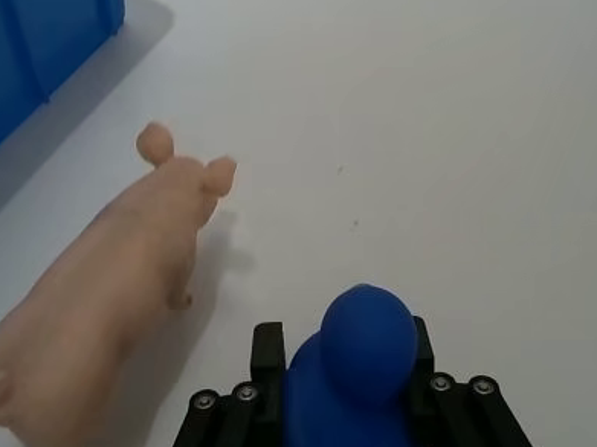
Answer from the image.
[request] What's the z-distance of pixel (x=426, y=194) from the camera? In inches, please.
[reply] Somewhere near 9.2 in.
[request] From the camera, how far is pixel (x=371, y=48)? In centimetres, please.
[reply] Depth: 27.9 cm.
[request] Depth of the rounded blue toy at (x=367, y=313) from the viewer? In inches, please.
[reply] Roughly 5.9 in from the viewpoint.
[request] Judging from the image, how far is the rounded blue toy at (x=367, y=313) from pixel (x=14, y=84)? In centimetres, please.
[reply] Around 15.0 cm, point to point.
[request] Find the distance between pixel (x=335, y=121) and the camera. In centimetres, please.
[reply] Roughly 24.9 cm from the viewpoint.
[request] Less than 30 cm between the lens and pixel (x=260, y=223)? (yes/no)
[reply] yes
